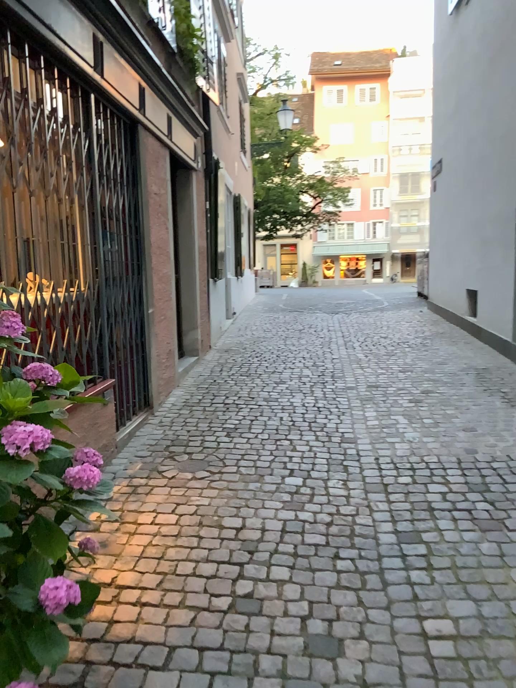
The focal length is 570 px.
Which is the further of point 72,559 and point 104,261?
point 104,261

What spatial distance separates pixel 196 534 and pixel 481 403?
2.73 metres

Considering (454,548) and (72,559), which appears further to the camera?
(454,548)

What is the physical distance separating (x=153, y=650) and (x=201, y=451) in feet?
5.79

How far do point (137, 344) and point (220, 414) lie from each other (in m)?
0.83

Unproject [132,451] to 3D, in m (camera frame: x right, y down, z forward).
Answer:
(-0.77, 0.71, 3.52)

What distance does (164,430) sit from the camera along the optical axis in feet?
13.0

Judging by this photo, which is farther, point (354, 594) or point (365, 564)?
point (365, 564)

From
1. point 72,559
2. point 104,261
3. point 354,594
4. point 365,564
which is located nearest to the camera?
point 72,559

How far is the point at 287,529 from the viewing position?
259 centimetres

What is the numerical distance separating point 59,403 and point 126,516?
1.36m

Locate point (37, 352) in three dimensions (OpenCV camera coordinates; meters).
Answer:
(-1.03, 0.07, 2.68)

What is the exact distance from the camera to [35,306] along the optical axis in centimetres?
265

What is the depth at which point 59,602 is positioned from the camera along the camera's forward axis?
3.80ft

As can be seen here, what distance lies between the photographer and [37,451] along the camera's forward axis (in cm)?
141

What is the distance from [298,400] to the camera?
185 inches

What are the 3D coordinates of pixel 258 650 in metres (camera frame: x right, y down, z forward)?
(0.00, 1.00, 1.82)

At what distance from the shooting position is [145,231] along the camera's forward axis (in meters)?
4.20

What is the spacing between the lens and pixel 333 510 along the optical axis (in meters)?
2.77

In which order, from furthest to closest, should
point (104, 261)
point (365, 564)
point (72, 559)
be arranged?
1. point (104, 261)
2. point (365, 564)
3. point (72, 559)

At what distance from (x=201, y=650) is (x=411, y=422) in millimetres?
2572

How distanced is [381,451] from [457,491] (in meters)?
0.67

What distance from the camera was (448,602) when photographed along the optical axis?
2.06 metres
